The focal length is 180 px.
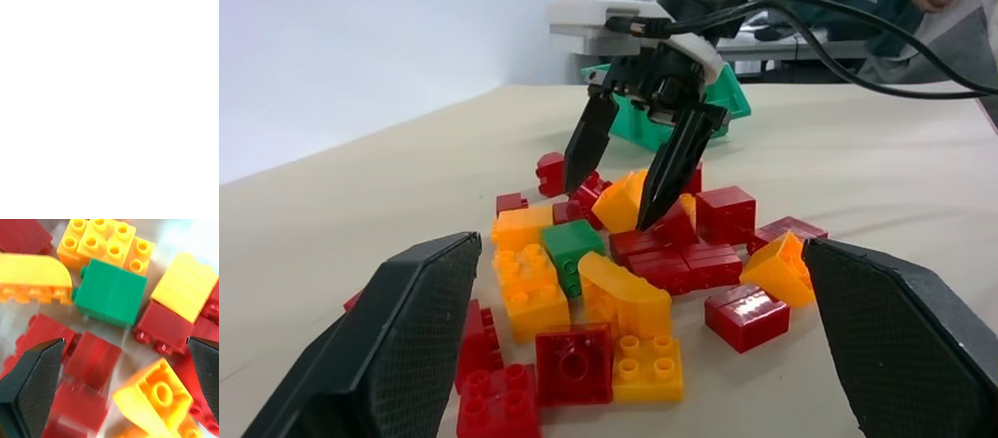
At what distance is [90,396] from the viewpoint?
0.107 meters

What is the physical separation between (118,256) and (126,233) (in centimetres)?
1.8

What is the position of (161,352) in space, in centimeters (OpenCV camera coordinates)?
(3.7, 1.7, 12.7)

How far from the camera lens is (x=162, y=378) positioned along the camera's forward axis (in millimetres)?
102

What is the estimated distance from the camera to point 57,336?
0.113 metres

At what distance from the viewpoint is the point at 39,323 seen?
0.112 meters

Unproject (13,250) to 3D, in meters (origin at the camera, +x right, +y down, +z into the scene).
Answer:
(-0.062, -0.051, 0.118)

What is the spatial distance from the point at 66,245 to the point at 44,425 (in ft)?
0.354

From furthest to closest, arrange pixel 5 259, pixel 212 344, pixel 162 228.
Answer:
pixel 162 228 > pixel 5 259 > pixel 212 344

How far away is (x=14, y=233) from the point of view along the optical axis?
0.119 meters

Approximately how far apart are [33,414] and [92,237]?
0.107m

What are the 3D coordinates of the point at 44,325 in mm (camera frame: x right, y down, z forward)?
(-40, -2, 113)

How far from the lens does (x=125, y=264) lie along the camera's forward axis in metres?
0.127

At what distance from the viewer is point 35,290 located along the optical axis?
0.375ft

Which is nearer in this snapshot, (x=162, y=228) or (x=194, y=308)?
(x=194, y=308)

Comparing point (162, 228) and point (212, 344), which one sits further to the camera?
point (162, 228)

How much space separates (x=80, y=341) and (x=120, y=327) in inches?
1.30

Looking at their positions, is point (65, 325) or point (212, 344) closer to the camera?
point (212, 344)

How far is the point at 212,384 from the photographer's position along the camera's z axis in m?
0.077

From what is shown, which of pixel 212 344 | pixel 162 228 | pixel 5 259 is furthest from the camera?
pixel 162 228

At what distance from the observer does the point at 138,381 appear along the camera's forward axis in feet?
0.301

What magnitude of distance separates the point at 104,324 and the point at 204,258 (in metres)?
0.109

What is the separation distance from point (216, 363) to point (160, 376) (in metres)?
0.034
